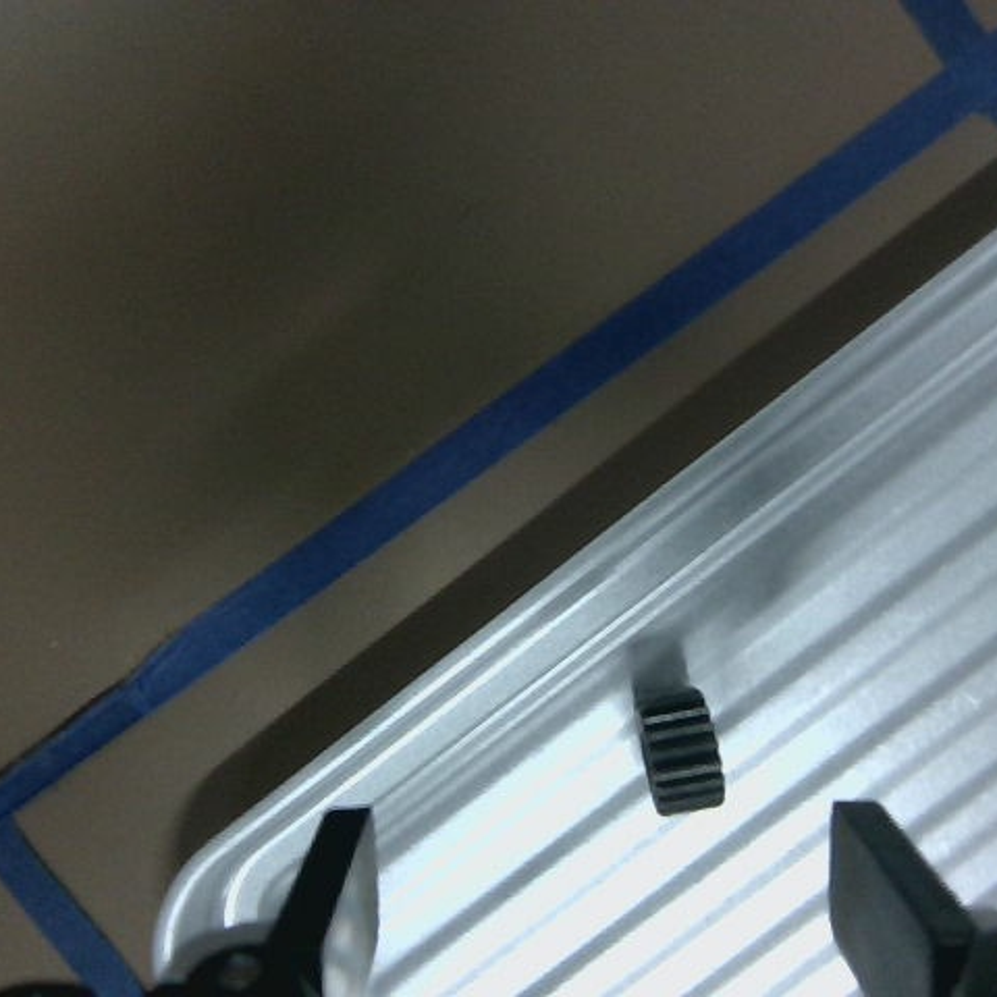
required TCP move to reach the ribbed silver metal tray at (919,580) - right: 6.4 centimetres, up: 3.9 centimetres, forward: 3.2 centimetres
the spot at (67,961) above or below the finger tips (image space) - below
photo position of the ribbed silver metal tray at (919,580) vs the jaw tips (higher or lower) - higher
